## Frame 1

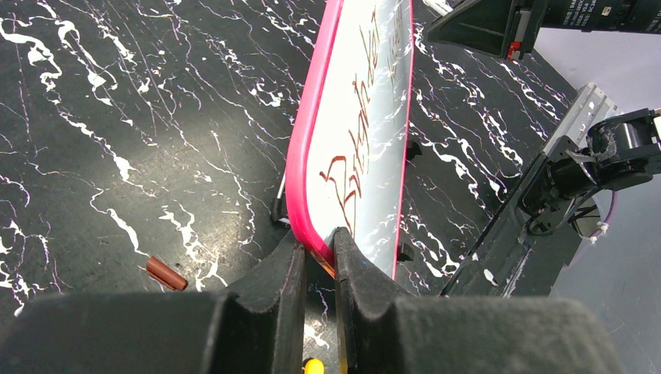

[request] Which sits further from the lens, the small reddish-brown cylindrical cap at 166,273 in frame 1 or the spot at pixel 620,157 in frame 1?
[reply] the spot at pixel 620,157 in frame 1
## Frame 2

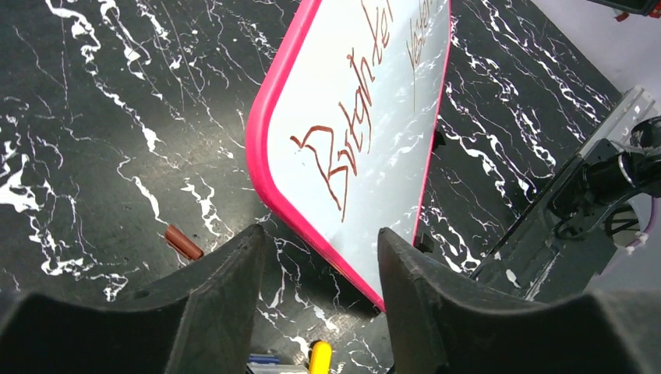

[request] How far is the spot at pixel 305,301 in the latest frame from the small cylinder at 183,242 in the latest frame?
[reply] about 13.3 centimeters
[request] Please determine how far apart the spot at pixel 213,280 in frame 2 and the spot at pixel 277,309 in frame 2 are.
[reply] about 26.3 centimeters
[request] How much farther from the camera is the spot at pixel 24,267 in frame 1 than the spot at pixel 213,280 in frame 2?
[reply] 20.2 centimeters
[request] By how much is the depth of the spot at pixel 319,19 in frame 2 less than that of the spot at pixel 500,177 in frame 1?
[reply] 37.6 centimeters
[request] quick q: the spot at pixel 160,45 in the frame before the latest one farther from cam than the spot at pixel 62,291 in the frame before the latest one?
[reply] yes
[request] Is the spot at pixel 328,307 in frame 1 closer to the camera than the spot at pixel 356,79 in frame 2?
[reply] no
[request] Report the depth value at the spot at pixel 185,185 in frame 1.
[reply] about 35.7 centimeters
